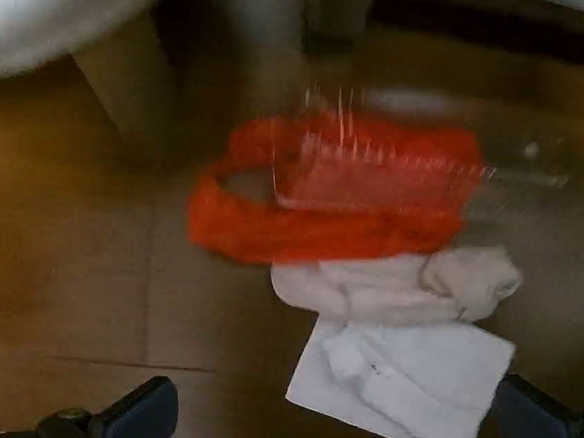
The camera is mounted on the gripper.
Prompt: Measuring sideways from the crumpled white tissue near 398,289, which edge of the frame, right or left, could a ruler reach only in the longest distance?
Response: Left.

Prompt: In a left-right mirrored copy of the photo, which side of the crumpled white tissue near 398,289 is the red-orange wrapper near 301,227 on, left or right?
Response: Right.

